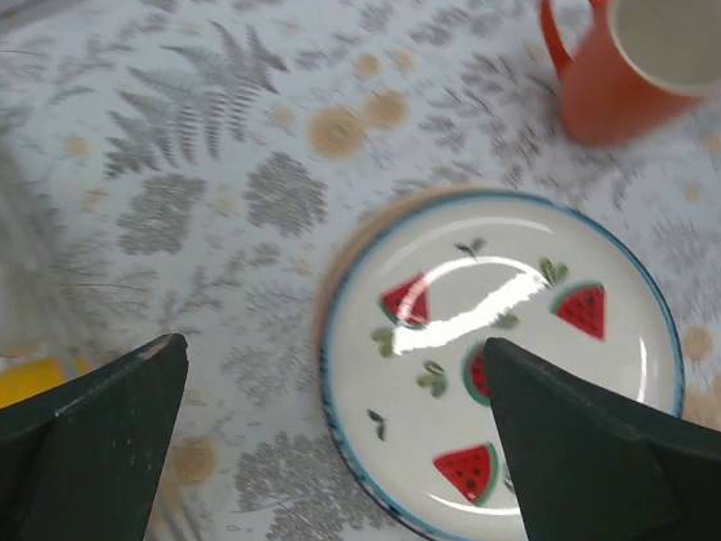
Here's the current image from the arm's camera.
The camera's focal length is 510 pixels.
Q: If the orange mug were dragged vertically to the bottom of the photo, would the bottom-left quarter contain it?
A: No
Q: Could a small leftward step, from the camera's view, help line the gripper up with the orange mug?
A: No
